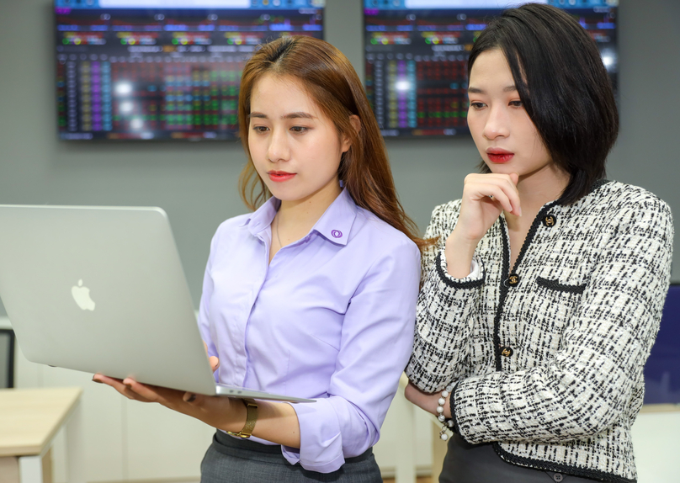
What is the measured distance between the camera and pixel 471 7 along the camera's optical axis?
2.77 m

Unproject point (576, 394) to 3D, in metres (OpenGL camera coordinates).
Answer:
(0.37, -0.24, -0.94)

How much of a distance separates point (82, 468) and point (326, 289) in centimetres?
140

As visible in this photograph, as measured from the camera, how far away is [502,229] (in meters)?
1.17

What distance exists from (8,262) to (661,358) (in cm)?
215

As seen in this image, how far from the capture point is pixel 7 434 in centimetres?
159

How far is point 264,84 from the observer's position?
1.16 metres

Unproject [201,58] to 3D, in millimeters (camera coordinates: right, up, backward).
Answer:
(-625, 827, -2705)

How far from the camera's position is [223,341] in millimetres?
1187

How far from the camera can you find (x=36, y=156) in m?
2.75

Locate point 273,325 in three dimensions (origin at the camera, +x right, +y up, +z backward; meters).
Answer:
(-0.12, -0.15, -1.10)

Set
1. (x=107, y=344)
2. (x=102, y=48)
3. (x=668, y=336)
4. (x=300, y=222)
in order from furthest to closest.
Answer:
(x=102, y=48)
(x=668, y=336)
(x=300, y=222)
(x=107, y=344)

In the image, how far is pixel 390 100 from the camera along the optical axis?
279 centimetres

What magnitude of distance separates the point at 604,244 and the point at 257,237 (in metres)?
0.68

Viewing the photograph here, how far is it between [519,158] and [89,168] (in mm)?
2267

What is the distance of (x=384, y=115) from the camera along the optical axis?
281 centimetres

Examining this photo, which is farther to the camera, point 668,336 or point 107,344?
point 668,336

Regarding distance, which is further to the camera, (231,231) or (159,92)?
(159,92)

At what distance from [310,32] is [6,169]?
153 cm

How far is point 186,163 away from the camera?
2.81 m

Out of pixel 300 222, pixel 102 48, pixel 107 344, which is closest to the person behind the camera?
pixel 107 344

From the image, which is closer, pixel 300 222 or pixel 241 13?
pixel 300 222

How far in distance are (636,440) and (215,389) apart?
1.37 m
